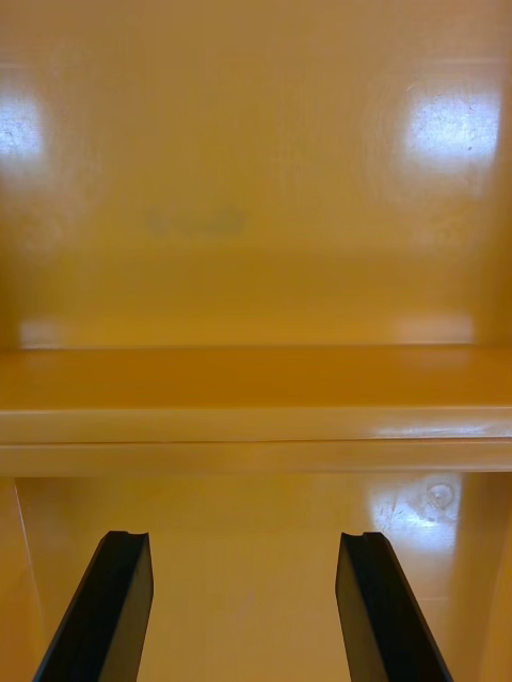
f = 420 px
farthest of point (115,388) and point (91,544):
point (91,544)
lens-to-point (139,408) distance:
17 centimetres
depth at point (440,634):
29 centimetres
